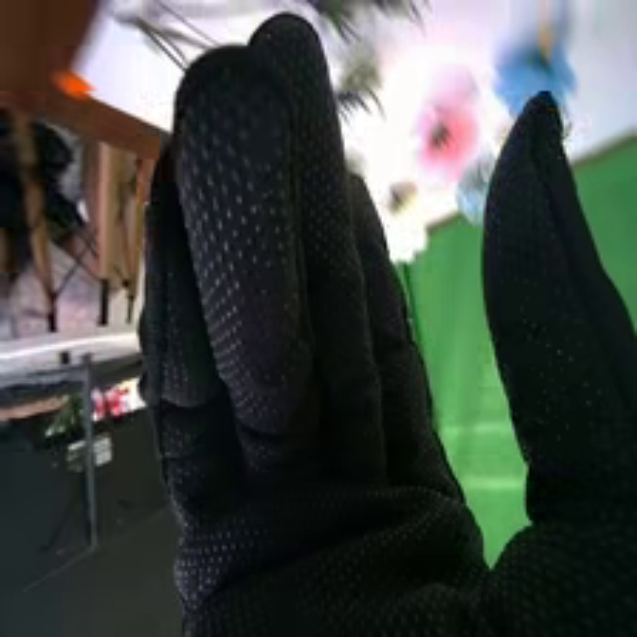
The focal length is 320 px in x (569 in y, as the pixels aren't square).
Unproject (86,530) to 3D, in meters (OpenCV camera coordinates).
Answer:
(-0.503, 0.257, 0.681)

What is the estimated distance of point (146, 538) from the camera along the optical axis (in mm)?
762

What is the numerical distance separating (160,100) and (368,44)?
11.3cm

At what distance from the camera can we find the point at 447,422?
134.5 centimetres

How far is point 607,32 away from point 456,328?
115.8 centimetres

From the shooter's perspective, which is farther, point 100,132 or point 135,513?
point 135,513

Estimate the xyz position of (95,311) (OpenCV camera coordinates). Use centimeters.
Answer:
(-66.1, -0.9, 93.0)

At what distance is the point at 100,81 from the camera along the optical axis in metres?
0.16

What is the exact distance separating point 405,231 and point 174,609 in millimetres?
785

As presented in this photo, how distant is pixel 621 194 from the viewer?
0.99 m

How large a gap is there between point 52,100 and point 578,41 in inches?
12.22

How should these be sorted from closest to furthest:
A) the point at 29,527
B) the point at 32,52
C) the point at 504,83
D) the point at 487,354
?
the point at 32,52 → the point at 504,83 → the point at 29,527 → the point at 487,354

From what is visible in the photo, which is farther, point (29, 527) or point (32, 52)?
point (29, 527)

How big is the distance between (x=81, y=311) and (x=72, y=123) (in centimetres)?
91.6

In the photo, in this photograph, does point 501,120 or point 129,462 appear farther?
point 129,462

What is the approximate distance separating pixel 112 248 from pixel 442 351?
3.834ft

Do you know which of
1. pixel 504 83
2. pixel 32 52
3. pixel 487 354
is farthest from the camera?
pixel 487 354

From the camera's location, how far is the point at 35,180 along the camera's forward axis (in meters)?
0.86

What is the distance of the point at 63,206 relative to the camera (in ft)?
2.98

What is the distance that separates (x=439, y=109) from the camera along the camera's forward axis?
232 mm

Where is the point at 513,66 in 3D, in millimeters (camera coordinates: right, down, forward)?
(122, -89, 202)

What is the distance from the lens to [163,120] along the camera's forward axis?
0.610ft

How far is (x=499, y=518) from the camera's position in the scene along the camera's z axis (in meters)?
1.26
